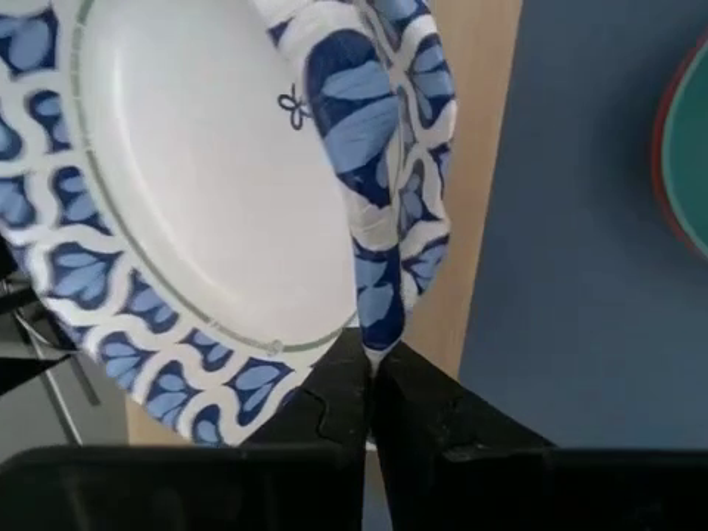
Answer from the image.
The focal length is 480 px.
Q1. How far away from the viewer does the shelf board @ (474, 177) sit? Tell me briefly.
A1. I'd estimate 7.2 in.

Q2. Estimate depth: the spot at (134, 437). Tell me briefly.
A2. 11.6 in from the camera.

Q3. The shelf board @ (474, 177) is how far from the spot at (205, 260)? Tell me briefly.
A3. It's about 4.2 in.

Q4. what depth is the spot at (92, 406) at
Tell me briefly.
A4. Estimated at 72.9 in.

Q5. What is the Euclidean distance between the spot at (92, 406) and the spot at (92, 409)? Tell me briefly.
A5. About 0.6 in, straight-line.

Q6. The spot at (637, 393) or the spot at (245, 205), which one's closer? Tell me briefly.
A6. The spot at (245, 205), it seems.

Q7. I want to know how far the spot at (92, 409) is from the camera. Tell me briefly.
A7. Around 73.1 in.

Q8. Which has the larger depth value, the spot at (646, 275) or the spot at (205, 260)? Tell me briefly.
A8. The spot at (646, 275) is more distant.

